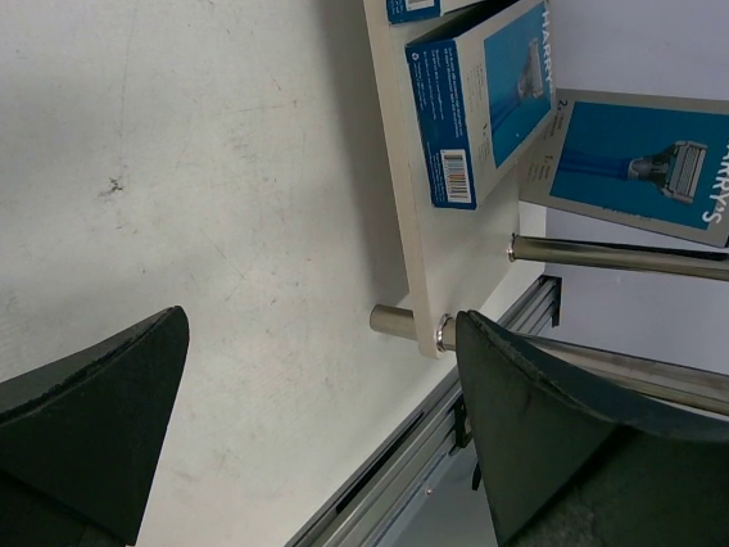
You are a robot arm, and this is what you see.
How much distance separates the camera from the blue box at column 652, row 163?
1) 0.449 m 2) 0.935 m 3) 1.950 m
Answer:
1) 0.449 m
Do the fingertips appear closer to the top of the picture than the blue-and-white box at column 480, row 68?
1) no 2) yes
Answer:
1) no
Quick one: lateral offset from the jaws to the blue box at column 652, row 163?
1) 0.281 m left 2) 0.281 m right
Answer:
2) 0.281 m right
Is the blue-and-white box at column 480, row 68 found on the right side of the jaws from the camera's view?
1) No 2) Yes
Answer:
2) Yes
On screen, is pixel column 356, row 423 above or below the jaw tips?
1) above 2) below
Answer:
2) below
